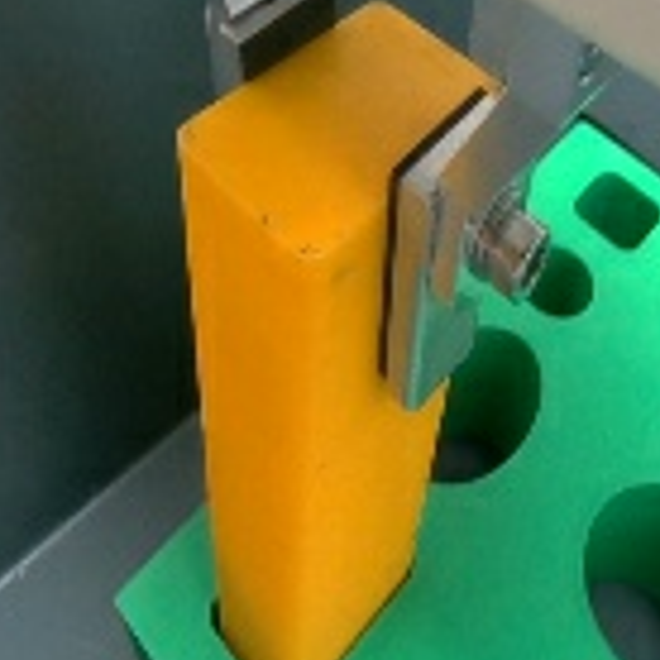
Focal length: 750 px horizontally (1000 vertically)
depth difference (point (538, 188) farther than point (227, 308)) (m): 0.152
depth at point (21, 241) (m): 0.235
point (557, 495) distance from lens (m): 0.224
viewer distance to point (533, 375) (m): 0.252
which farther point (231, 542) vs point (485, 145): point (231, 542)
